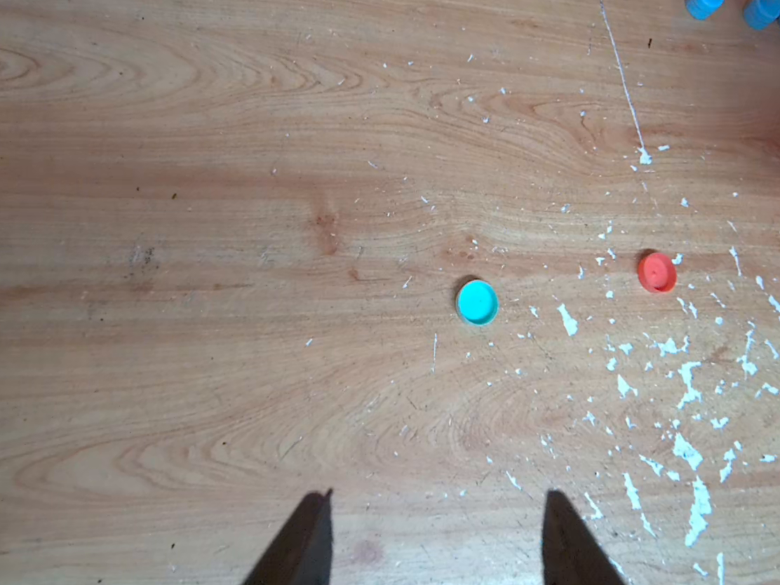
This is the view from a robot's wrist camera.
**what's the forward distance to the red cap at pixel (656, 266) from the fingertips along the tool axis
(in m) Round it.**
0.23 metres

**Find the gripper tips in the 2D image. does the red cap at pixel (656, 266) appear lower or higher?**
higher

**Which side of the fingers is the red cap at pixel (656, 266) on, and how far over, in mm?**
160 millimetres to the right

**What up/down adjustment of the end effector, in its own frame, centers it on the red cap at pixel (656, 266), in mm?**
74 millimetres down

